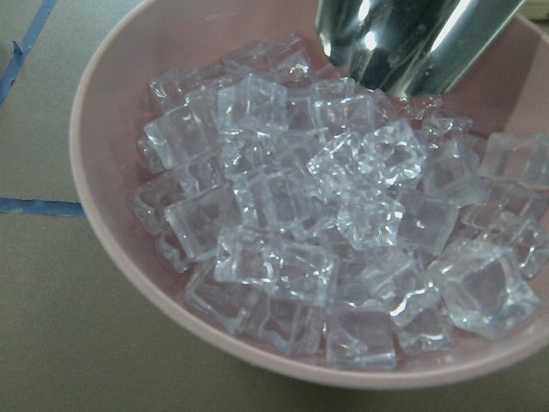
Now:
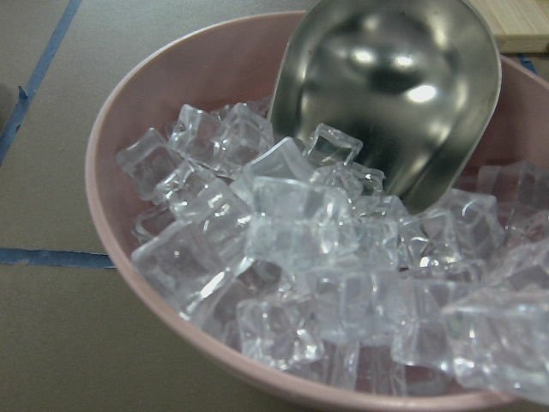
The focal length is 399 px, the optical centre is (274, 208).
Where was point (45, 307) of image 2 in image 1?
[38, 254]
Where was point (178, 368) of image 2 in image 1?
hidden
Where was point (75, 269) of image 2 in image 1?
[69, 218]
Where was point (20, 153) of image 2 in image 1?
[14, 107]
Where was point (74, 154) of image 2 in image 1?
[69, 108]
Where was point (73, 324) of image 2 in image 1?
[66, 270]
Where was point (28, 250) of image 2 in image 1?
[22, 200]
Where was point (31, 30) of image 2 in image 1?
out of view
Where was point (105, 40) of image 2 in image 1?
out of view
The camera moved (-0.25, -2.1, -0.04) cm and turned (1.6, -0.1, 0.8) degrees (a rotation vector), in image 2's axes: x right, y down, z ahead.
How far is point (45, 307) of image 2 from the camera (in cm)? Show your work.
Match in image 1: (38, 254)
Lens distortion: small
Corrected for the turn = (38, 254) rotated by (-1.6, 0.1, -0.8) degrees = (39, 269)
Shift in y = 269 - 307 = -38 px
Pixels from centre = 269 - 208 = 61 px
Depth = (focal length · move down - pixels from centre · move ahead) / shift = (399 · (-2.1) - 61 · (-0.04)) / (-38) = (-837.9 - (-2.44)) / (-38) = -835.46 / (-38) = 22.0 cm
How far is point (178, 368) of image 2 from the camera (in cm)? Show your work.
Match in image 1: hidden, so can't triangulate
Depth ≈ 20.3 cm
